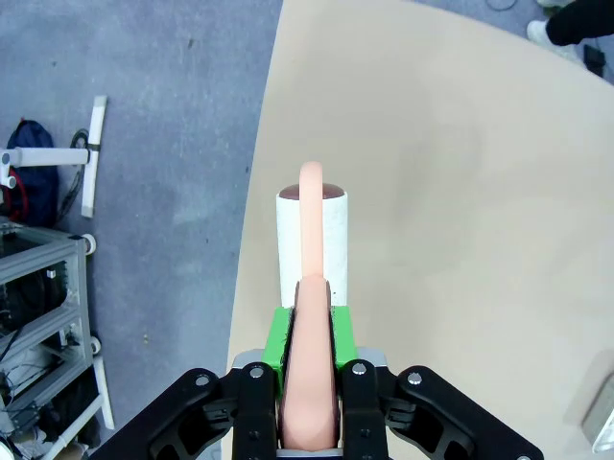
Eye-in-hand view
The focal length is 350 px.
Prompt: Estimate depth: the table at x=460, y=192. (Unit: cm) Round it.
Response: about 31 centimetres

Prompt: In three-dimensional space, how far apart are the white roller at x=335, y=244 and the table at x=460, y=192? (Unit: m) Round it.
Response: about 0.18 metres

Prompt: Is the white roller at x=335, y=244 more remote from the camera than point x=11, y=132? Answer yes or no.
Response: no

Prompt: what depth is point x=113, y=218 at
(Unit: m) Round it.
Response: about 1.32 metres

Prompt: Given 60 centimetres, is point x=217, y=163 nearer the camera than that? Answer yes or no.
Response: no

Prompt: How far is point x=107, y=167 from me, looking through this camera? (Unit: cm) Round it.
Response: about 128 centimetres

